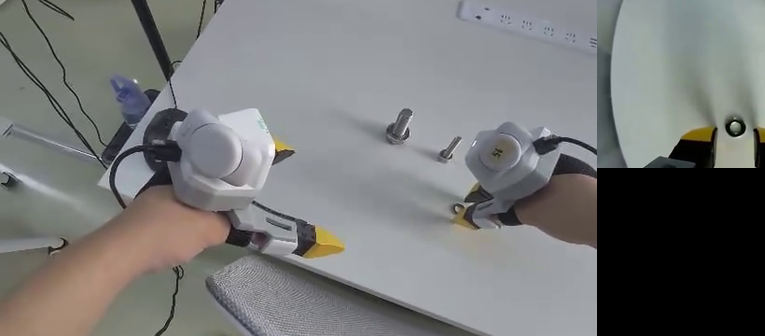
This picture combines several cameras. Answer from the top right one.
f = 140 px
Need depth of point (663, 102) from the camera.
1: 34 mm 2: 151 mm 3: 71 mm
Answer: 2
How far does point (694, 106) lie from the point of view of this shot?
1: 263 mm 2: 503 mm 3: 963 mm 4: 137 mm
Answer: 4
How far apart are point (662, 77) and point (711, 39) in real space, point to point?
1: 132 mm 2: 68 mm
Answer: 2
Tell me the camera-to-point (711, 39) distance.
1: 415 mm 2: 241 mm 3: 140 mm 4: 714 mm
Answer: 3
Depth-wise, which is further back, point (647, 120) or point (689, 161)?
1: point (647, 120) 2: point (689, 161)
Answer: 1
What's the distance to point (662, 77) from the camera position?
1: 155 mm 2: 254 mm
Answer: 1
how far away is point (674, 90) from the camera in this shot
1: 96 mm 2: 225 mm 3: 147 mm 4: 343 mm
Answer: 3
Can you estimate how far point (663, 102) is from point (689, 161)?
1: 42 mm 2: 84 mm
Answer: 2
